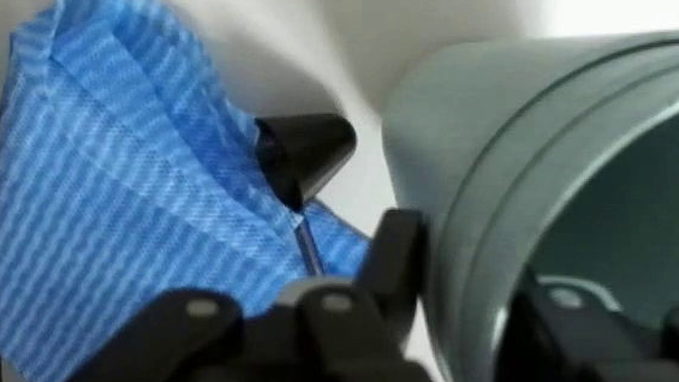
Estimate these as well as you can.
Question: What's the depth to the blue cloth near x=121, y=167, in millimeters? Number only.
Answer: 305

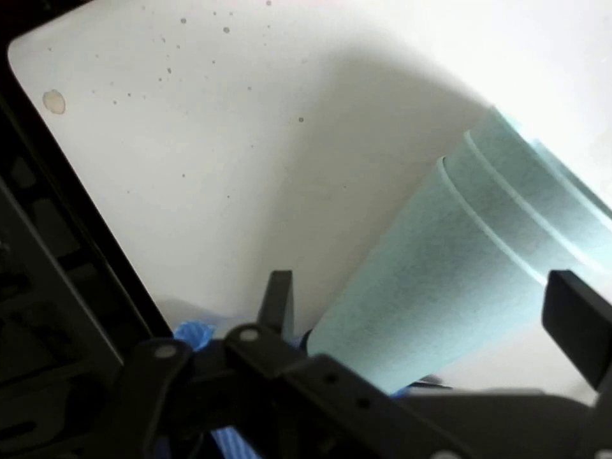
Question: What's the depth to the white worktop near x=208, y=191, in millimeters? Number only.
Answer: 279

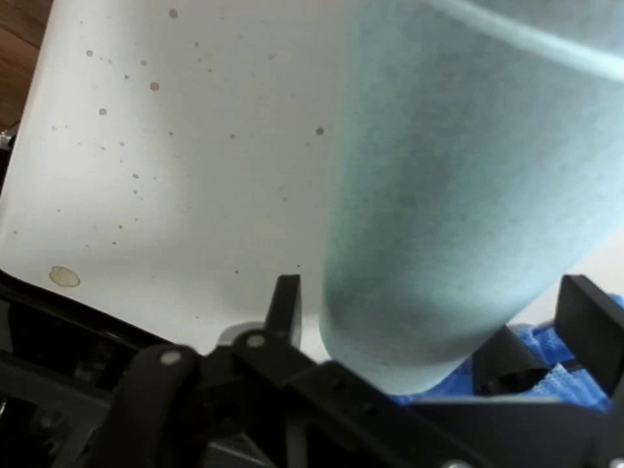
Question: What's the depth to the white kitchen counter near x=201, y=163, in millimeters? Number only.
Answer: 184

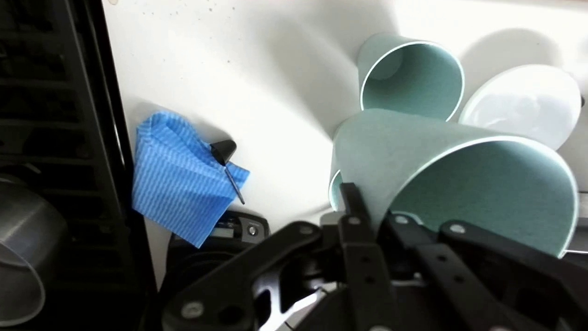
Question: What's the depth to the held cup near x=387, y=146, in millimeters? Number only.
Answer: 170

